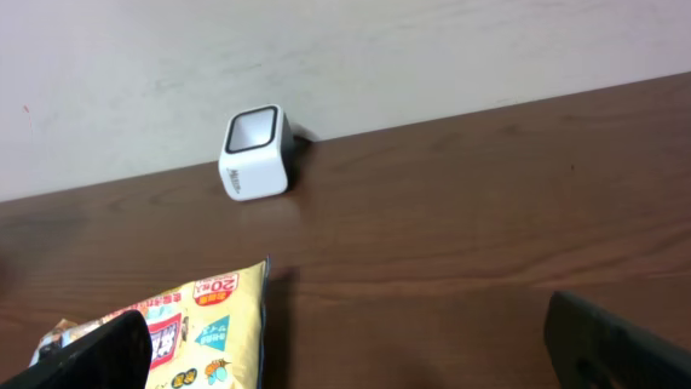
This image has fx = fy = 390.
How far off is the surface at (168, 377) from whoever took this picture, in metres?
I'd estimate 0.260 metres.

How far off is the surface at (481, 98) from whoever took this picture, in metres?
I'd estimate 0.534 metres.

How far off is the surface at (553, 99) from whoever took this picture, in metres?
I'd estimate 0.523 metres.

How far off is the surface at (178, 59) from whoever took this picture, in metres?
I'd estimate 0.569 metres.

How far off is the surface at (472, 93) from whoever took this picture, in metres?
I'd estimate 0.532 metres.

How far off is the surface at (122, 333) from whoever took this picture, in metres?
I'd estimate 0.084 metres.

